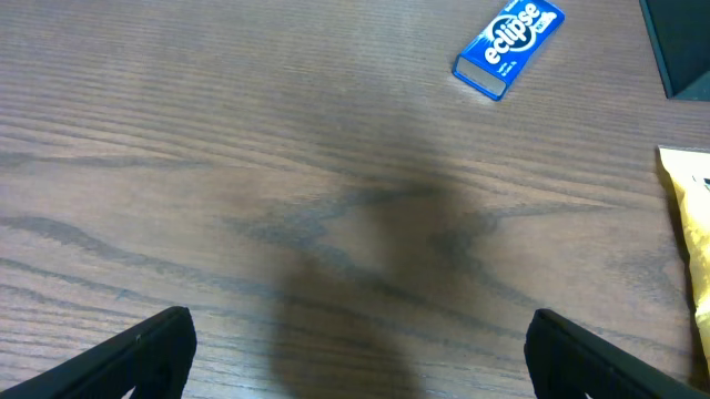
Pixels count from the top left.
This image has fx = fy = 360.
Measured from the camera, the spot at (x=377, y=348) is 18.6 centimetres away.
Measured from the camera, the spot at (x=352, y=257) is 20.3 centimetres away.
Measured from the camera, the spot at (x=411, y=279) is 19.8 centimetres away.
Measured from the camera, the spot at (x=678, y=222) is 21.0 centimetres away.
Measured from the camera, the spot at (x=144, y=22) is 26.7 centimetres away.
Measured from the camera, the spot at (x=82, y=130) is 23.3 centimetres away.
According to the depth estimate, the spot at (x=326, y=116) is 23.7 centimetres from the camera.
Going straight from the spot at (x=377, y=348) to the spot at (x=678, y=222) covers 19.1 centimetres.
